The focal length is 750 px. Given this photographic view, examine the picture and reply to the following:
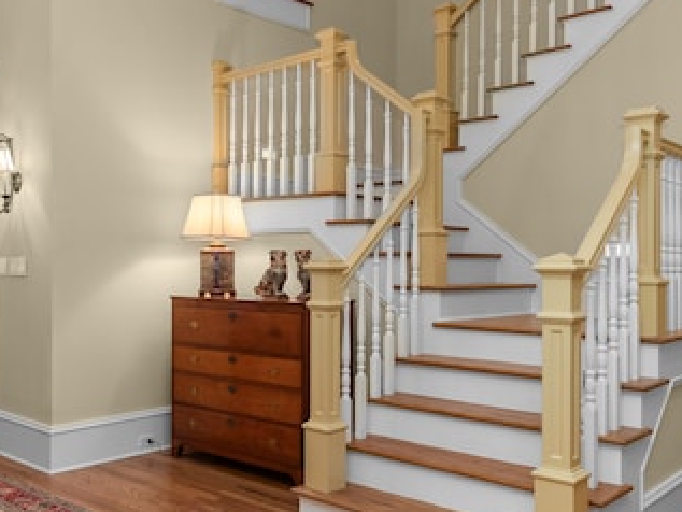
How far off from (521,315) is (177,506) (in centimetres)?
234

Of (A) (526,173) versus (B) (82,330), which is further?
(A) (526,173)

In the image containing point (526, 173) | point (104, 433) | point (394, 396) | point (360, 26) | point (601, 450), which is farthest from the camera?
point (360, 26)

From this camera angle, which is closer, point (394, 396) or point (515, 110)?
point (394, 396)

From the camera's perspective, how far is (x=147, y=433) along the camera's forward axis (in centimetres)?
459

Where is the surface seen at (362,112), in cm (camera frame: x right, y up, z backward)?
(14, 108, -579)

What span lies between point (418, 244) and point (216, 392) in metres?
1.43

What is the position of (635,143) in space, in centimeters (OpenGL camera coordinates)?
(124, 48, -345)

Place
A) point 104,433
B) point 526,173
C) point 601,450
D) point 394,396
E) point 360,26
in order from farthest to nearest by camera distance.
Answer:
point 360,26 > point 526,173 > point 104,433 > point 394,396 > point 601,450

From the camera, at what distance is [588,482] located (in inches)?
114

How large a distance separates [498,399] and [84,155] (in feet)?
8.62

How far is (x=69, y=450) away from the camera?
414 centimetres

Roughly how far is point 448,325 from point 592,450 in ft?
3.61

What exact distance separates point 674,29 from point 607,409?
2.48 metres

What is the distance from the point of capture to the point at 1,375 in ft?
14.6

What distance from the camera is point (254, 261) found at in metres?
4.88

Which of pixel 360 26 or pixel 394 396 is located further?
pixel 360 26

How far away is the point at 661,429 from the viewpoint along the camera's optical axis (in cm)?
346

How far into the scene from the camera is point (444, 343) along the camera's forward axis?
12.9ft

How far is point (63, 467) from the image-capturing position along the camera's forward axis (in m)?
4.09

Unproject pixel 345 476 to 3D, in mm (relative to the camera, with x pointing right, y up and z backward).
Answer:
(10, -993, -3426)

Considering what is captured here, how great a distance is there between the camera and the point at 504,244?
520cm

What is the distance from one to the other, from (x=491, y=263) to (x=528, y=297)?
1.21 feet
